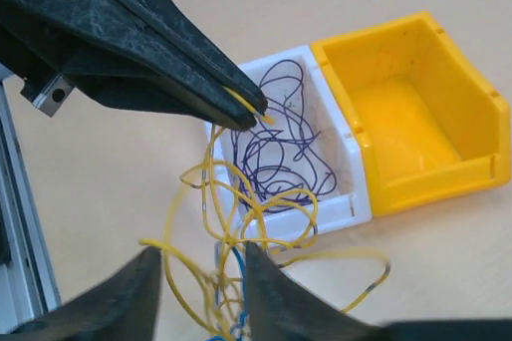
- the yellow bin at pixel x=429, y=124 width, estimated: 4.7 inches.
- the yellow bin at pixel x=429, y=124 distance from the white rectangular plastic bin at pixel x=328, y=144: 4.8 inches.
